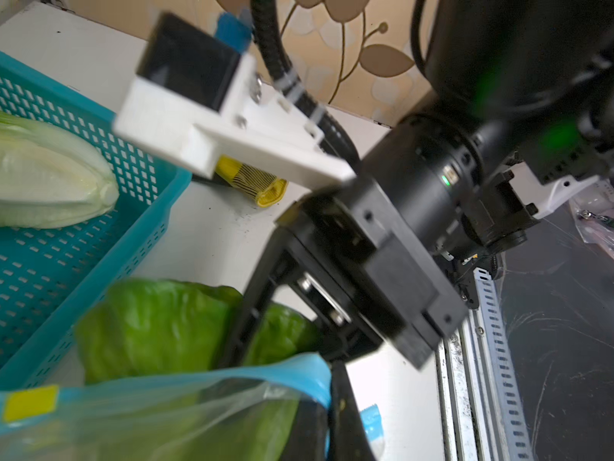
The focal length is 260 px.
Query: Which is farther away in this picture, the point at (527,382) or the point at (63,43)?
A: the point at (527,382) B: the point at (63,43)
Result: B
Query: So how far away from us is the point at (30,164) in this picture?
A: 25.8 cm B: 8.4 cm C: 14.7 cm
Result: A
Query: What's the depth of the point at (306,151) in this frame?
A: 4.5 cm B: 9.7 cm
Result: B
Query: What's the straight distance from the point at (527,382) over to the point at (600,358)?
A: 4.1 cm B: 8.7 cm C: 1.9 cm D: 18.6 cm
Result: D
Query: Checking: how far is the point at (469,255) from my camera right now?
A: 60.0 cm B: 38.7 cm
Result: B
Query: Say the depth of the point at (106,58).
A: 157.7 cm B: 298.3 cm C: 83.4 cm D: 44.1 cm
Result: D
Query: Report the depth value at the point at (600,358).
A: 39.8 cm B: 21.6 cm
Result: A
